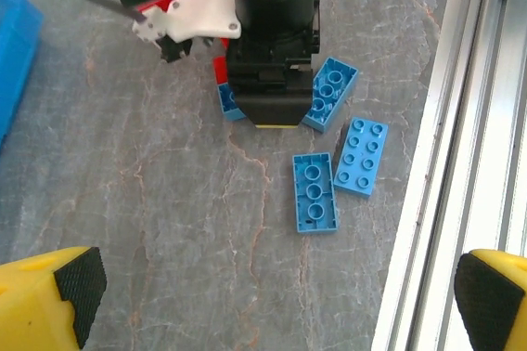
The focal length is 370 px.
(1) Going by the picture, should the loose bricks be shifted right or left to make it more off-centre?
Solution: Right
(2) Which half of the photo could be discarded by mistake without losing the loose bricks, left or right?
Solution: Left
